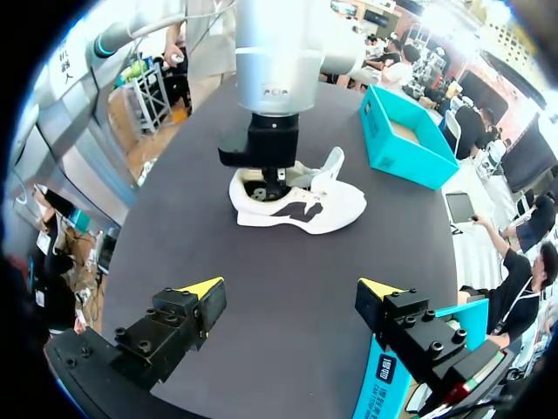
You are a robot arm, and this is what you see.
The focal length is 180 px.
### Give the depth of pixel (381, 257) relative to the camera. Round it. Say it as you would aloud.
thirty-eight centimetres

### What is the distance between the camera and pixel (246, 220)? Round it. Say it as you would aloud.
thirty-seven centimetres

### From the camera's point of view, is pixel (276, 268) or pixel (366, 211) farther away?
pixel (366, 211)

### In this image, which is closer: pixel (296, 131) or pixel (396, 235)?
pixel (296, 131)

